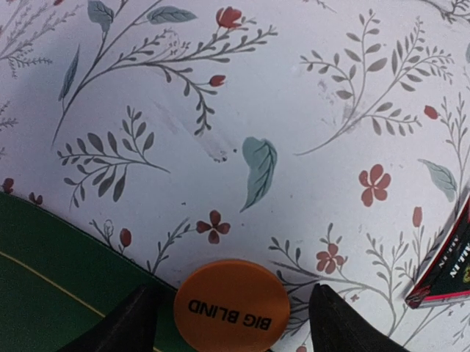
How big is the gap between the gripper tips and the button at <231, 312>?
0.6 centimetres
